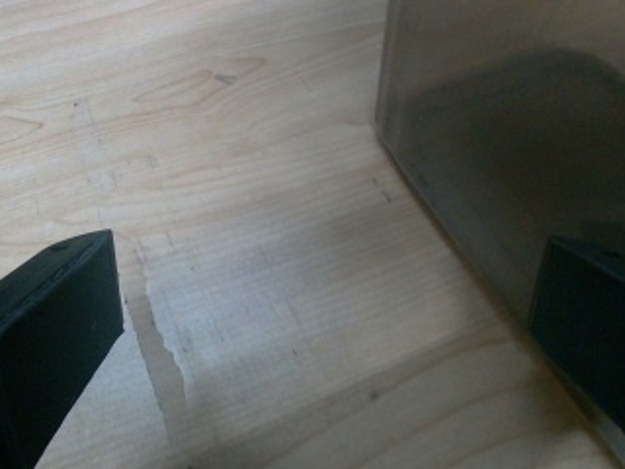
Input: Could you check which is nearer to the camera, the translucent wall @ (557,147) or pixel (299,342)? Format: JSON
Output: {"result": "translucent wall @ (557,147)"}
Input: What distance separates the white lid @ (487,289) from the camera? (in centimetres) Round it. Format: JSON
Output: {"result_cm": null}
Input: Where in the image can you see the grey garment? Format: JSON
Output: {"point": null}
